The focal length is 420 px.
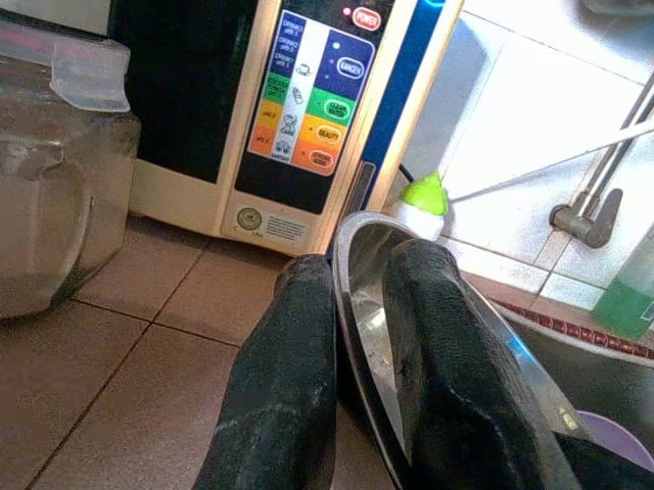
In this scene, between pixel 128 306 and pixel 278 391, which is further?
pixel 128 306

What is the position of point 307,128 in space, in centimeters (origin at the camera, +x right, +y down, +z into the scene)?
(-1.7, -8.6, 30.1)

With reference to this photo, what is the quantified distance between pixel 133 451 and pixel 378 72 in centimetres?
27.0

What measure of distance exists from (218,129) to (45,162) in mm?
135

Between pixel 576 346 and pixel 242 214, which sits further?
pixel 576 346

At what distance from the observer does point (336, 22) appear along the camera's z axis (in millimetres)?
276

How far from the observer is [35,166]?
0.18 metres

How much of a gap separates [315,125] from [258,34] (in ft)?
0.23

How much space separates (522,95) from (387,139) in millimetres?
246

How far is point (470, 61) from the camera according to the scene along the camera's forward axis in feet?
1.46

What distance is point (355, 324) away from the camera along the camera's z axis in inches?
3.22

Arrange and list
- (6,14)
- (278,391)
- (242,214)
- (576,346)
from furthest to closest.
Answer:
1. (576,346)
2. (242,214)
3. (6,14)
4. (278,391)

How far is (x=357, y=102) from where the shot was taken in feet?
0.97

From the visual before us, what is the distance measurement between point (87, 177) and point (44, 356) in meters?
0.09

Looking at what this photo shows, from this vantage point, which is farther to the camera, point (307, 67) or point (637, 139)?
point (637, 139)

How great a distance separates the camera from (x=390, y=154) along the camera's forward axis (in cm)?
31.4

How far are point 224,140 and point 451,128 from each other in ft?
0.92

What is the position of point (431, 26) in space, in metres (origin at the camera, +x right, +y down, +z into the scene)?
(0.071, -0.152, 0.281)

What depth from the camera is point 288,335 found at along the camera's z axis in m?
0.07

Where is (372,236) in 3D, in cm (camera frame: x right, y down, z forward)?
(1.5, -0.3, 14.7)

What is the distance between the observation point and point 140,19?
272mm

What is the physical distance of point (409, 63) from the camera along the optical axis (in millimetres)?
289

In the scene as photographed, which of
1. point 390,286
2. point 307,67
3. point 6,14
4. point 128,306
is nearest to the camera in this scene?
point 390,286
